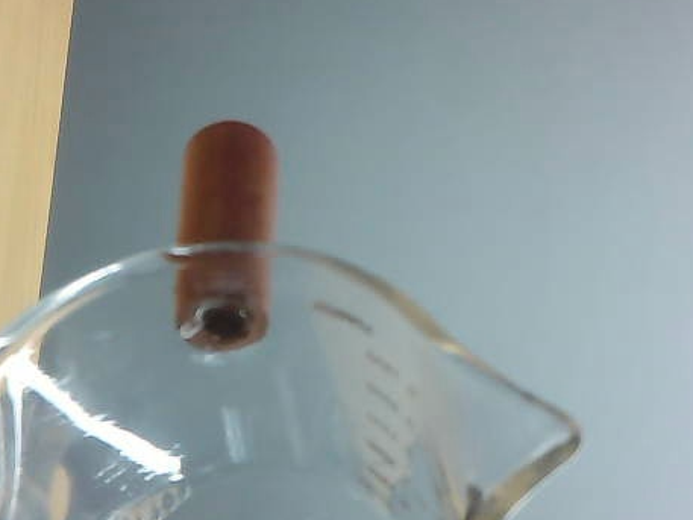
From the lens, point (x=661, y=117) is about 95.3 centimeters away.
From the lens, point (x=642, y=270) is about 98.8 centimeters away.
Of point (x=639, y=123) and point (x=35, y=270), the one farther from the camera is point (x=639, y=123).
